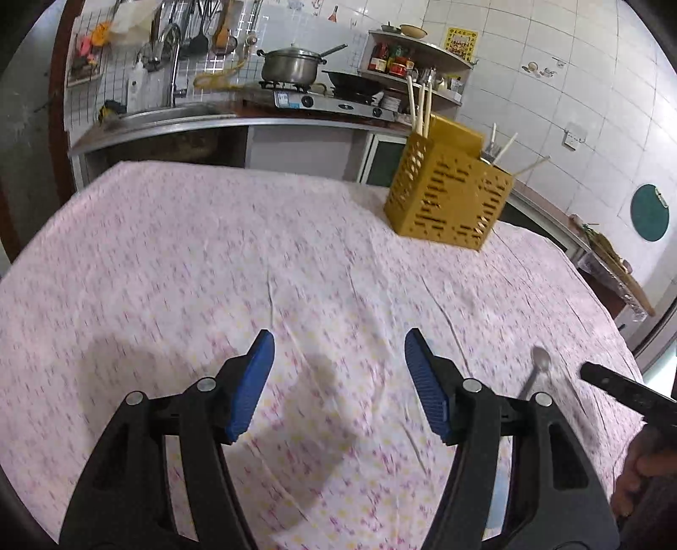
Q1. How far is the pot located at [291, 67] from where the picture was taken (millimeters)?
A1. Roughly 817 millimeters.

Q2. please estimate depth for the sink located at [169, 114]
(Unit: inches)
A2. Roughly 26.2 inches.

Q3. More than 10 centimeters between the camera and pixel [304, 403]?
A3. Yep.

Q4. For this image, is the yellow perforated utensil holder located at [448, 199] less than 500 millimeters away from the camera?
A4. Yep.

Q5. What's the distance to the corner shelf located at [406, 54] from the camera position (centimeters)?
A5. Roughly 128.0 centimeters.

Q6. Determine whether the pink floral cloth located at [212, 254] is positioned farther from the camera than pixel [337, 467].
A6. Yep.

